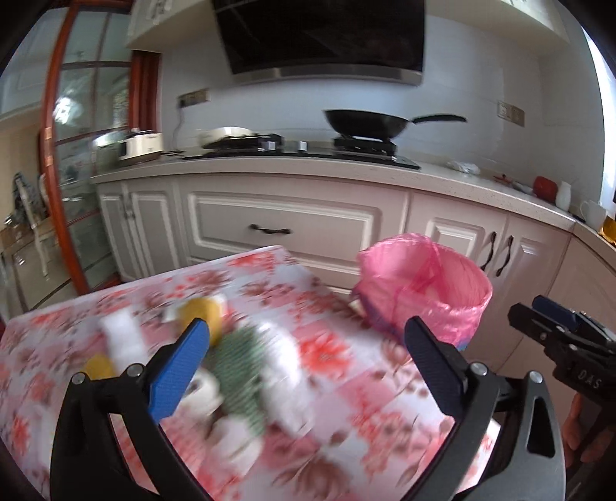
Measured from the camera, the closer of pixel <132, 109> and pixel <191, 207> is pixel <191, 207>.
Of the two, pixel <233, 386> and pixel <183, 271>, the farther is pixel <183, 271>.
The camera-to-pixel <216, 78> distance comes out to 103.0 cm.
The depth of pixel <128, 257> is 104.9 cm.
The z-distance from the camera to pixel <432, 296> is 46.9 cm.
